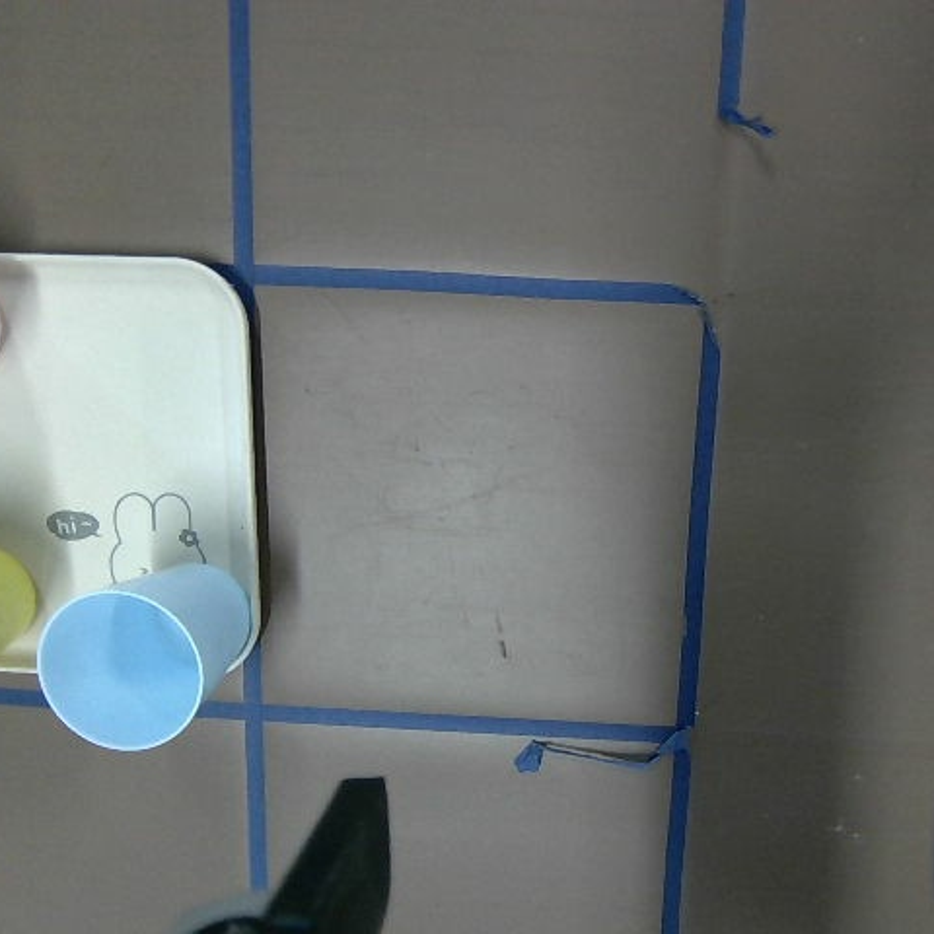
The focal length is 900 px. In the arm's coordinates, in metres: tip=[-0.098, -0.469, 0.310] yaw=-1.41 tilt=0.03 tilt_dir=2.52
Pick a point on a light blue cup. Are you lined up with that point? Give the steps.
Light blue cup: pixel (137, 652)
Where the gripper would land: (641, 501)
Offset right in the picture ≈ -0.263 m
Offset up in the picture ≈ -0.071 m
Picture right, in the arm's axes = (cos(yaw), sin(yaw)) = (cos(-1.41), sin(-1.41)) = (0.160, -0.987)
Picture up, in the arm's axes = (-sin(yaw), cos(yaw)) = (0.987, 0.160)
Move = offset right · picture right + offset up · picture up = -0.263 · (0.160, -0.987) + (-0.071) · (0.987, 0.160) = (-0.112, 0.248) m
Target = tip + move = (-0.098, -0.469) + (-0.112, 0.248) = (-0.210, -0.221) m
Length of the move = √((-0.112)² + 0.248²) = 0.272 m
Lined up (within 0.02 m)? 0.272 ≥ 0.02, so no
